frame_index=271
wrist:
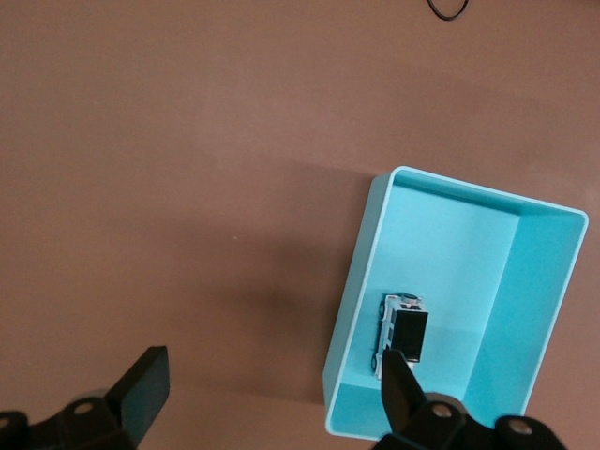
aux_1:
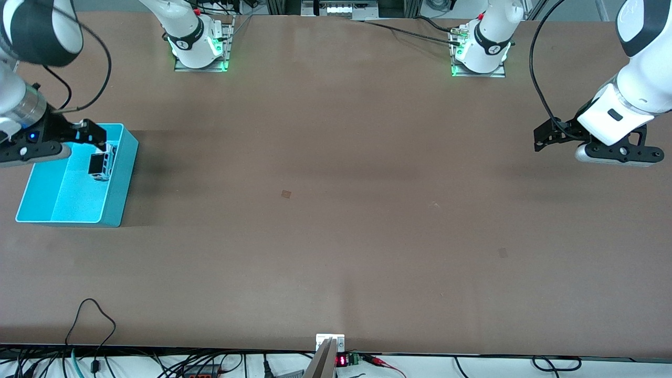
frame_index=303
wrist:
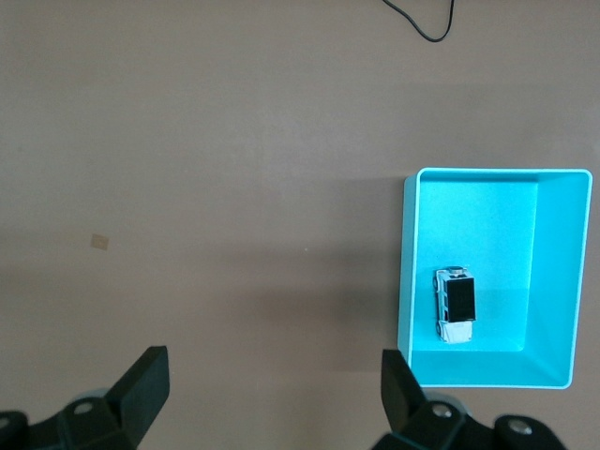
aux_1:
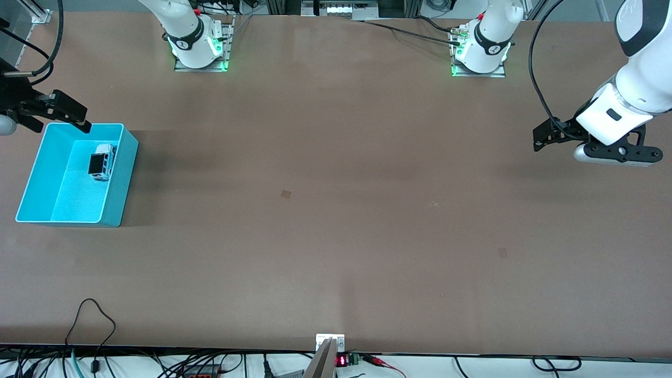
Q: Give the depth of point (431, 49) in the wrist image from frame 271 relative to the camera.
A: 47.0 centimetres.
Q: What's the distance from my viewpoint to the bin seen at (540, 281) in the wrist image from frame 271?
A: 45.4 centimetres.
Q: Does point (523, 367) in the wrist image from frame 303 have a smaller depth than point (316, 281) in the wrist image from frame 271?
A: No.
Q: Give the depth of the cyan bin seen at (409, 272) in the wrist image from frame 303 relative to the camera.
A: 54.7 centimetres.
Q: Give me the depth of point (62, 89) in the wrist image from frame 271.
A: 43.8 centimetres.
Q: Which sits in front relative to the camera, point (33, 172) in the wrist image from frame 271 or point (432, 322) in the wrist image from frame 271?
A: Point (33, 172) in the wrist image from frame 271.
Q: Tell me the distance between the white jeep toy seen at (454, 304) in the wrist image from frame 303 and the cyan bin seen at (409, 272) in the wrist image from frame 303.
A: 9.6 centimetres.
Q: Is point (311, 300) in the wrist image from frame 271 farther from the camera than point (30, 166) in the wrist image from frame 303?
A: No.
